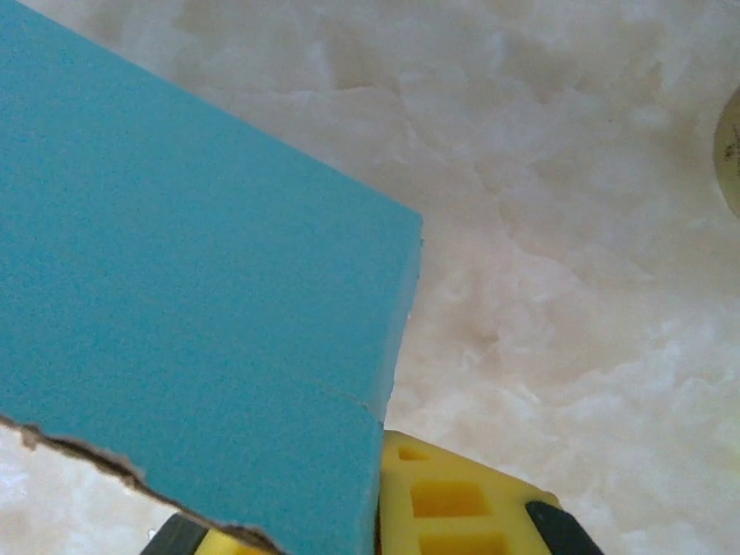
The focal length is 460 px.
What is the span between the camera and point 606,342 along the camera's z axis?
0.214 metres

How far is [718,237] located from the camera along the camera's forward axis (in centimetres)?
21.1

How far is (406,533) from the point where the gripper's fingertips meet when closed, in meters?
0.037

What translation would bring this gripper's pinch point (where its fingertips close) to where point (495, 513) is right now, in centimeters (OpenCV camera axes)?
(1.6, -0.4, -3.2)

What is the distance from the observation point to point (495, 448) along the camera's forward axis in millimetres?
217

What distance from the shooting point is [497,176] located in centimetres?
21.8

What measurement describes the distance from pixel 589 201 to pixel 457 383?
107 mm

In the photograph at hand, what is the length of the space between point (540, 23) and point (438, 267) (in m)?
0.127

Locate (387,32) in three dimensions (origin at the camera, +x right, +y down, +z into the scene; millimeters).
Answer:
(9, -123, 222)

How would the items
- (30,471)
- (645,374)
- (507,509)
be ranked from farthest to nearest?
(30,471) → (645,374) → (507,509)

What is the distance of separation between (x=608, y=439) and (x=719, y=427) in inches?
2.01

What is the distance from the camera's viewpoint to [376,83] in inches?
8.75

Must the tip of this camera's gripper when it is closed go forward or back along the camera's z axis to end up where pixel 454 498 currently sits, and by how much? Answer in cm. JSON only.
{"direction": "back", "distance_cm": 2.2}

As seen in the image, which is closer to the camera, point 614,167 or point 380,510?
point 380,510

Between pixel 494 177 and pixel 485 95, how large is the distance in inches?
1.58

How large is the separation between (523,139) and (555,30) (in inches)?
2.15

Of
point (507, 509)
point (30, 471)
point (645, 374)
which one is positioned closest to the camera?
point (507, 509)

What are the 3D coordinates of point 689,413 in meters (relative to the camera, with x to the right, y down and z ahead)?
(0.150, 0.061, 0.211)

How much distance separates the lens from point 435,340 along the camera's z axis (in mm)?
220

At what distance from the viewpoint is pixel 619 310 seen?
21.4cm

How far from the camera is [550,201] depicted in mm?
216

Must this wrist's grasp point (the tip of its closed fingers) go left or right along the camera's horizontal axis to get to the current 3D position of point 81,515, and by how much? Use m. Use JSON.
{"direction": "left", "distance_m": 0.149}

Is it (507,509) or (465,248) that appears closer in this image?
(507,509)

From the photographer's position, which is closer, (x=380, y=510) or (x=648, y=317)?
(x=380, y=510)

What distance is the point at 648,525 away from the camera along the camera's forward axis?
212 mm

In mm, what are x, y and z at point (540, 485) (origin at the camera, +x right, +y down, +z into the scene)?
(81, 97, 216)

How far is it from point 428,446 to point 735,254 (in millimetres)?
210
